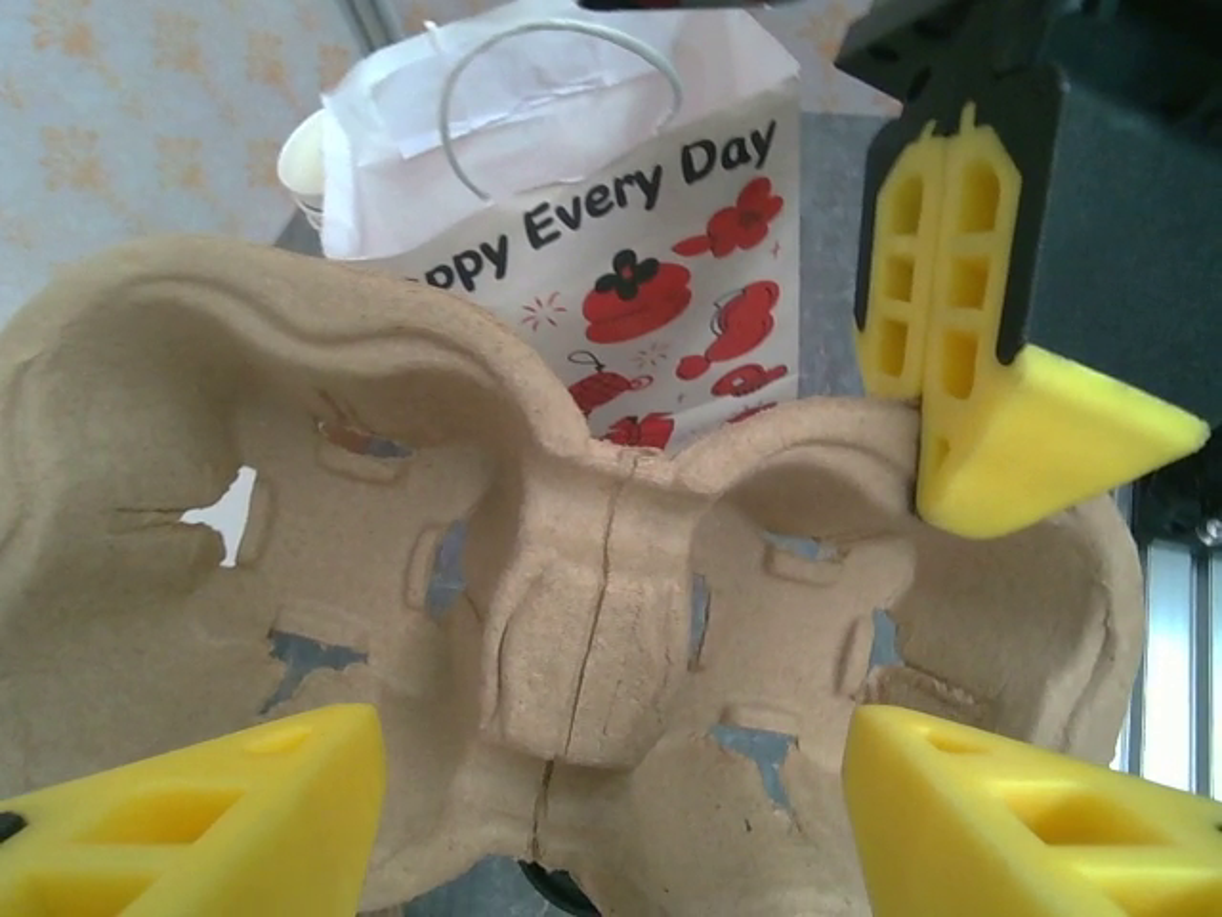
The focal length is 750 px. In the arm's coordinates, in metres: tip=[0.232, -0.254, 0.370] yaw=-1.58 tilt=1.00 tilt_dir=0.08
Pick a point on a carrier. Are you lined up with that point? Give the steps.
Carrier: pixel (573, 631)
Going straight down, the gripper lands at: (663, 798)
Error right in the image ≈ -0.009 m
Error up in the image ≈ 0.022 m
Image right, in the arm's axes = (cos(yaw), sin(yaw)) = (cos(-1.58), sin(-1.58)) = (-0.009, -1.000)
Image up, in the arm's axes = (-sin(yaw), cos(yaw)) = (1.000, -0.009)
Move = error right × image right + error up × image up = -0.009 × (-0.009, -1.000) + 0.022 × (1.000, -0.009) = (0.022, 0.009) m
New position = tip + move = (0.232, -0.254) + (0.022, 0.009) = (0.254, -0.245) m
Distance to move = √(0.022² + 0.009²) = 0.024 m
Lined up (within 0.02 m)? 0.024 ≥ 0.02, so no
